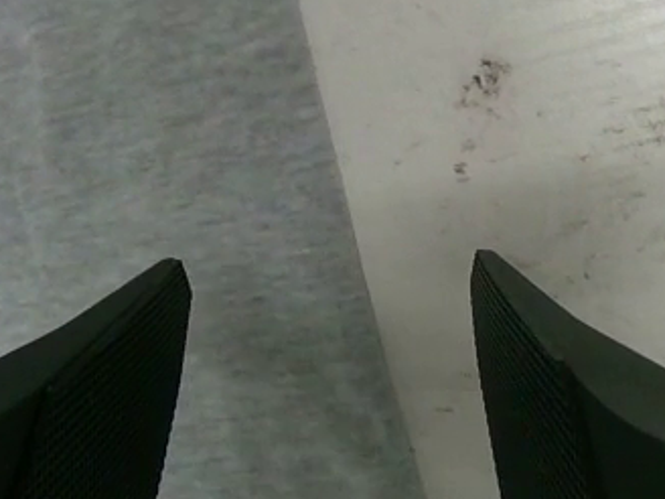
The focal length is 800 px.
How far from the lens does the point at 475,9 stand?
148mm

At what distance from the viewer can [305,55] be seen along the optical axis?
0.16m

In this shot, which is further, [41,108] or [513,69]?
[41,108]

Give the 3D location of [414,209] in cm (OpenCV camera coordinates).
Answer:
(1.7, -0.8, 16.0)

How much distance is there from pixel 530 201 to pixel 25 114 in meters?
0.12

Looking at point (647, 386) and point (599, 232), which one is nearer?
point (647, 386)

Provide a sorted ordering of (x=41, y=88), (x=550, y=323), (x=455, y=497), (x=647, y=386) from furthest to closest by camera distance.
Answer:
(x=41, y=88) > (x=455, y=497) > (x=550, y=323) > (x=647, y=386)

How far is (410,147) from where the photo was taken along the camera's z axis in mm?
158

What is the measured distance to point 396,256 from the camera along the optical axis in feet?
0.54

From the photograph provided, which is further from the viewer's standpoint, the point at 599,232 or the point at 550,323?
the point at 599,232

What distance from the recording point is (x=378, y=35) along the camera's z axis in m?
0.16

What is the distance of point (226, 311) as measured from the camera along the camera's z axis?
0.595 ft

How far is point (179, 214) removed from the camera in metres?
0.18

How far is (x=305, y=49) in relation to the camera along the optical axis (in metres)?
0.16

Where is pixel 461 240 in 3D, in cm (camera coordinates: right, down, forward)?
(2.5, -0.2, 15.8)

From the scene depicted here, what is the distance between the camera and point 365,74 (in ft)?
0.52

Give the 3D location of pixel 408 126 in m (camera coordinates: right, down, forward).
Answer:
(0.015, -0.025, 0.158)

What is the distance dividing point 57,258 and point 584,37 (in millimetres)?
132

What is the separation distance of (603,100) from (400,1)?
0.04 metres

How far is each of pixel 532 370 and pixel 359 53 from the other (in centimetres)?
8.1

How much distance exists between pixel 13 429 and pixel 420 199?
3.83 inches

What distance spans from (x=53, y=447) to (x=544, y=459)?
5.5 cm

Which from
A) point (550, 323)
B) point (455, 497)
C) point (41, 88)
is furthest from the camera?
point (41, 88)
